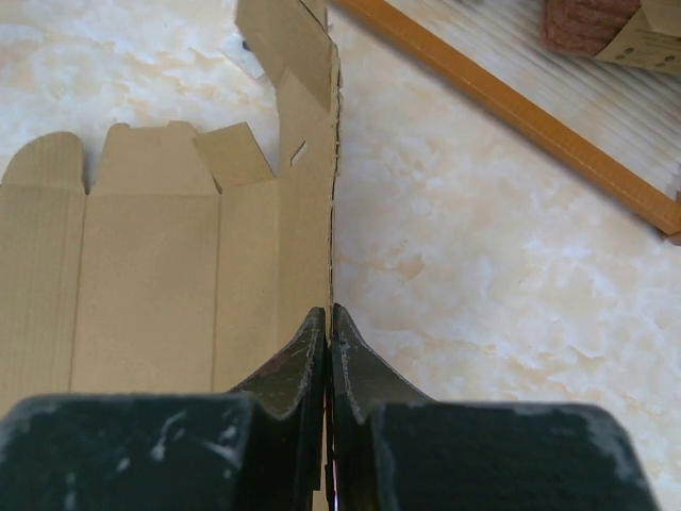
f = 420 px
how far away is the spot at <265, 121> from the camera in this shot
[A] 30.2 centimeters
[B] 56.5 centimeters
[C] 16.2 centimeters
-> [A]
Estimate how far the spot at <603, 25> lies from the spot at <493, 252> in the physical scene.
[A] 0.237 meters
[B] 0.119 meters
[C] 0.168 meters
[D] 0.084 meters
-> [C]
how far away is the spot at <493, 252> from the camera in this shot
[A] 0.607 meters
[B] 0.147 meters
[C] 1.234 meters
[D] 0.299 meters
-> [D]
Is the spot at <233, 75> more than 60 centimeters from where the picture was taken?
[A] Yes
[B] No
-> [B]
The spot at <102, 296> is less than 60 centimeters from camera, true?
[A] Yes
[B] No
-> [A]
